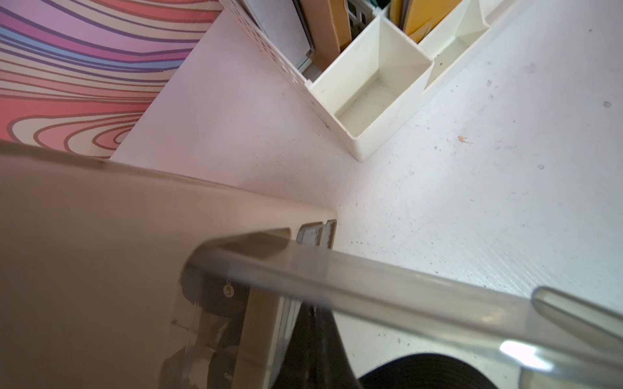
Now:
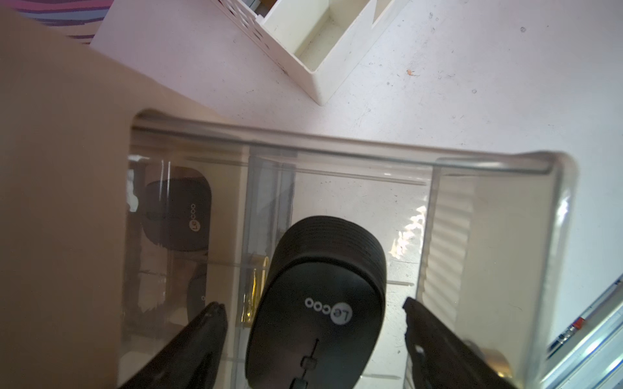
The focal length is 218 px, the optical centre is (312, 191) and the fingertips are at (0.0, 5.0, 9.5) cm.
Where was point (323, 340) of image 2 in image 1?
out of view
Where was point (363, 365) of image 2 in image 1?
out of view
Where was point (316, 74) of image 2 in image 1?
[359, 140]
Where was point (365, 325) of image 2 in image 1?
out of view
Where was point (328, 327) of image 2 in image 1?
out of view
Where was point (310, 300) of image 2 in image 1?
out of view
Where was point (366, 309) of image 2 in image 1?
out of view
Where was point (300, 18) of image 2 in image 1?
[348, 82]
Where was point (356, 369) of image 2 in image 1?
out of view
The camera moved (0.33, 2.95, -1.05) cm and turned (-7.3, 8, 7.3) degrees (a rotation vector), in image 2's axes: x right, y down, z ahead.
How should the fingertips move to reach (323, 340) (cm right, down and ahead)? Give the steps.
Same point in image 1: out of view, so can't triangulate
Depth by eye ≈ 9.8 cm
Right of the camera ≈ 0.5 cm
Down from the camera ≈ 6.3 cm
Offset = (right, down, depth) − fingertips = (0.5, 6.3, 9.8) − (0.0, 5.0, 9.5) = (0.5, 1.3, 0.3) cm
If I closed now, would that point be between the fingertips? maybe
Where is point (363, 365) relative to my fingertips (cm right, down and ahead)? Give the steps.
Same point in image 1: out of view, so can't triangulate
Depth by eye ≈ 10.0 cm
Right of the camera ≈ 2.4 cm
Down from the camera ≈ 7.5 cm
Offset = (right, down, depth) − fingertips = (2.4, 7.5, 10.0) − (0.0, 5.0, 9.5) = (2.4, 2.5, 0.5) cm
If I closed now, would that point be between the fingertips? no
